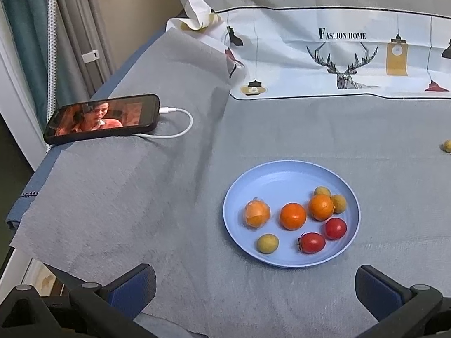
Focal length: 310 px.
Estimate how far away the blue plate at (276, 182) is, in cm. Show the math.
Physical size ≈ 19.6 cm
Opposite edges: (223, 204), (359, 223)
Size in the image = √((359 − 223)² + (223 − 204)²) = 137 px
Distance = focal length × physical size ÷ size in the image = 310 × 19.6 ÷ 137 = 44.4 cm
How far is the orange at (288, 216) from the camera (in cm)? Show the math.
Physical size ≈ 3.7 cm
Opposite edges: (279, 216), (306, 216)
Size in the image = 306 − 279 = 27 px
Distance = focal length × physical size ÷ size in the image = 310 × 3.7 ÷ 27 = 42.5 cm
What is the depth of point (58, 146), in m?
0.34
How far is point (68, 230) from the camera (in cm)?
25.8
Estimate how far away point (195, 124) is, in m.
0.46
